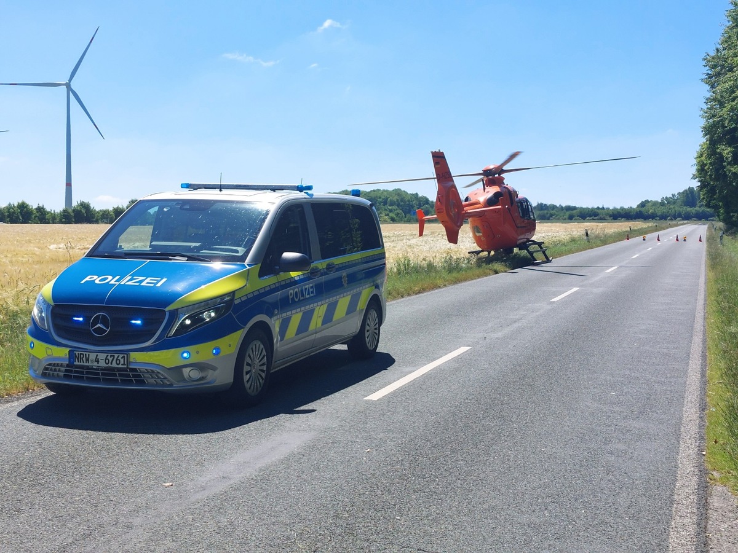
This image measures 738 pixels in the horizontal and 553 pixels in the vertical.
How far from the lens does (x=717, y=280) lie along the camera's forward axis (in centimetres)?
2106

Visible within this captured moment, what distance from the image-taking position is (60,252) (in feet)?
129

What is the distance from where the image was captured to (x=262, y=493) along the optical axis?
477cm

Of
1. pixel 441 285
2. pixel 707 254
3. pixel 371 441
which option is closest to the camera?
pixel 371 441

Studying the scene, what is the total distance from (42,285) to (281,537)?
12.9m

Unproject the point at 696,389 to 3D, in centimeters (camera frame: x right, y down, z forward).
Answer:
(354, 122, 827)

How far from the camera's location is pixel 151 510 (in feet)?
14.5

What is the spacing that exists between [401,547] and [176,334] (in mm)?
2969

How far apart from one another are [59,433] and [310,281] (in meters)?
2.88

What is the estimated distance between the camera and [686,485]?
16.8 ft

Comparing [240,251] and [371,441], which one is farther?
[240,251]

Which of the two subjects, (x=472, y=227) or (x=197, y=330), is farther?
(x=472, y=227)

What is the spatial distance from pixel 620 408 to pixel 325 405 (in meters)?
2.84

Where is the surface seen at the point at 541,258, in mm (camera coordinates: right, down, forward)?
(7863, -799, 34875)

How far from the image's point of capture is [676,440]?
6.24m

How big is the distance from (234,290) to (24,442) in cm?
201

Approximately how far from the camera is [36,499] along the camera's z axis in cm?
455

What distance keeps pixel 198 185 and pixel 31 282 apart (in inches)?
402

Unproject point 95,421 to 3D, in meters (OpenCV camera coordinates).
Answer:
(-2.27, 1.20, 6.35)

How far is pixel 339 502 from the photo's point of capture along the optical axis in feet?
15.3

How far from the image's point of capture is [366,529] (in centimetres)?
425

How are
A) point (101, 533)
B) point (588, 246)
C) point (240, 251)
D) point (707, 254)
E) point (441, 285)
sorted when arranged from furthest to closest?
point (588, 246)
point (707, 254)
point (441, 285)
point (240, 251)
point (101, 533)
